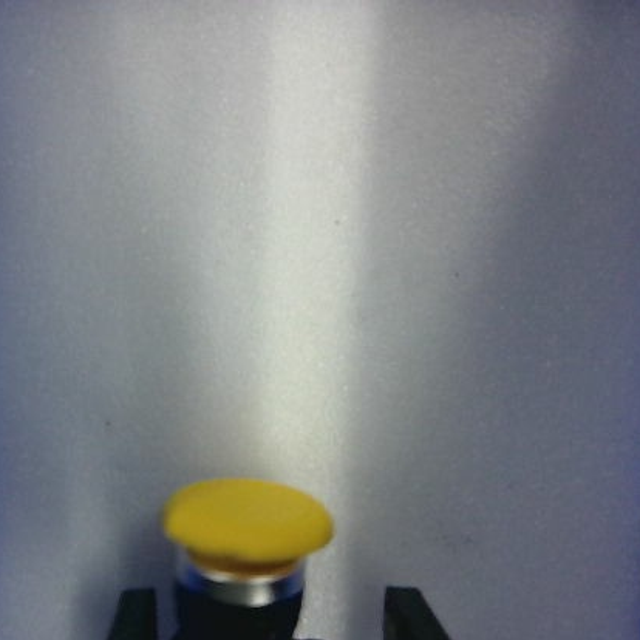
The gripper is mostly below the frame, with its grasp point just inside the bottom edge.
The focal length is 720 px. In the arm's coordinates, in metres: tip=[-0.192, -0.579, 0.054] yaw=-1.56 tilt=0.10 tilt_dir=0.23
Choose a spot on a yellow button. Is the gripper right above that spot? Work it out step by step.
Yellow button: at (235, 524)
Spot straight below the gripper: (269, 629)
Offset right in the image ≈ -0.007 m
Offset up in the image ≈ 0.022 m
Image right, in the arm's axes = (cos(yaw), sin(yaw)) = (cos(-1.56), sin(-1.56)) = (0.011, -1.000)
Image up, in the arm's axes = (-sin(yaw), cos(yaw)) = (1.000, 0.011)
Move = offset right × image right + offset up × image up = -0.007 × (0.011, -1.000) + 0.022 × (1.000, 0.011) = (0.022, 0.007) m
Goal = tip + move = (-0.192, -0.579) + (0.022, 0.007) = (-0.170, -0.572) m
Length of the move = √(0.022² + 0.007²) = 0.023 m
Lined up (within 0.02 m)? 0.023 ≥ 0.02, so no
